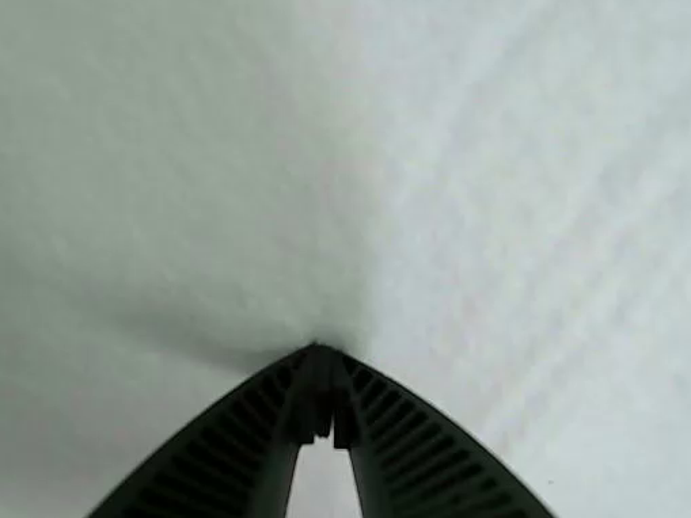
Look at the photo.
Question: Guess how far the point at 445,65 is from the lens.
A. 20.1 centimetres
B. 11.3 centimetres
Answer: B.

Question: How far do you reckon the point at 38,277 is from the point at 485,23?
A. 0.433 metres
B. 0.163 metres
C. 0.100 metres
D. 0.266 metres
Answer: C.

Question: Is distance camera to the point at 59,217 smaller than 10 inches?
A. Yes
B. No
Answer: A.

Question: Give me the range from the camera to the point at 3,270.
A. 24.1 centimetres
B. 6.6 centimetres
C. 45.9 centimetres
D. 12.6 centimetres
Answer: D.

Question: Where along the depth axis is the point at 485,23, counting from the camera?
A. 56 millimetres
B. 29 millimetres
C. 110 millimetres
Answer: C.

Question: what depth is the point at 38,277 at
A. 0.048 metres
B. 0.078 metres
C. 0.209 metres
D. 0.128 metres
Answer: D.

